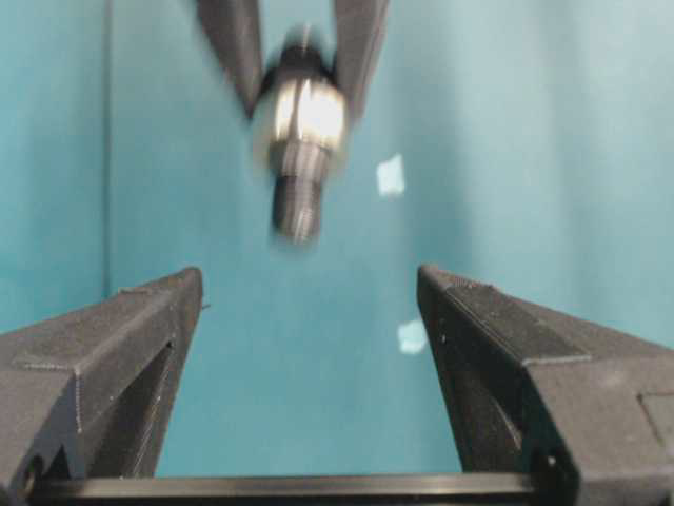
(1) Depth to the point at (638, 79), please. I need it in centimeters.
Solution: About 32.9cm.
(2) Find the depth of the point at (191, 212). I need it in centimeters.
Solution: About 33.3cm.
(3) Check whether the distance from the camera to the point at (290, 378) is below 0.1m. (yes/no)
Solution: No.
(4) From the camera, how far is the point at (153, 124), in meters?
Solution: About 0.348m.
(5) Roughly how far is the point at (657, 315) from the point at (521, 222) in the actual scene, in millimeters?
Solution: About 72mm.
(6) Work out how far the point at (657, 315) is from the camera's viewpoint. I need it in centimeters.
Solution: About 29.9cm.
